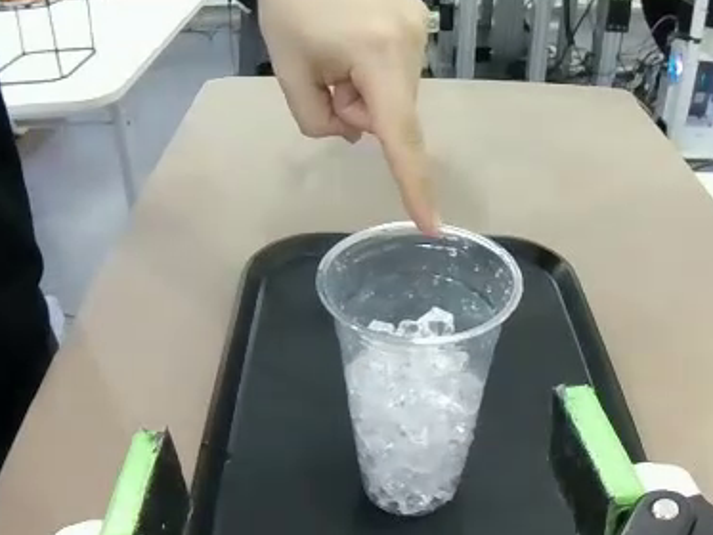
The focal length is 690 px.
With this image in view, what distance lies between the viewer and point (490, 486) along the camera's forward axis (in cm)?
39.5

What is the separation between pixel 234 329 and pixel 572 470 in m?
0.377

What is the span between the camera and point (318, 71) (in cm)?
33.1

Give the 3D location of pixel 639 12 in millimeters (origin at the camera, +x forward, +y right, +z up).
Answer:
(2689, 1235, 1103)

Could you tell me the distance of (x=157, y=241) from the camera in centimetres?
59.7

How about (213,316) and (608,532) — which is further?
(213,316)

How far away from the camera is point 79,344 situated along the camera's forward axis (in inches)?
19.02

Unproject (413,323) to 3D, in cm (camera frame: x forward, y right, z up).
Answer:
(36.2, 3.0, -3.0)

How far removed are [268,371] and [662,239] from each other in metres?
0.392

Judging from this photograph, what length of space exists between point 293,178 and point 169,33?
0.540m

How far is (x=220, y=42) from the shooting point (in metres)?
3.735

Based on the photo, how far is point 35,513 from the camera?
0.363 m

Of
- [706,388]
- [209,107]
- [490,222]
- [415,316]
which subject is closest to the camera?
[415,316]

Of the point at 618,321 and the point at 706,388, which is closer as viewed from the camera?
the point at 706,388

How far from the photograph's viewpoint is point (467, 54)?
248.3cm

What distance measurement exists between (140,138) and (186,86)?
1.920 feet

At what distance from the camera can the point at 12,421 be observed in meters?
0.506

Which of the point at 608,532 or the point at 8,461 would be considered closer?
the point at 608,532

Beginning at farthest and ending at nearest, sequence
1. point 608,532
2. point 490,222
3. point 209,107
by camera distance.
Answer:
point 209,107 → point 490,222 → point 608,532

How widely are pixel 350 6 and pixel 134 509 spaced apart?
270 mm

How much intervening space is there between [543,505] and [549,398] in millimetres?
89

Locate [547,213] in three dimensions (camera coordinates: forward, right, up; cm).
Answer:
(64.6, 18.4, 5.2)

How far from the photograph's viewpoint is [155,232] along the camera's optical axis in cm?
60.7
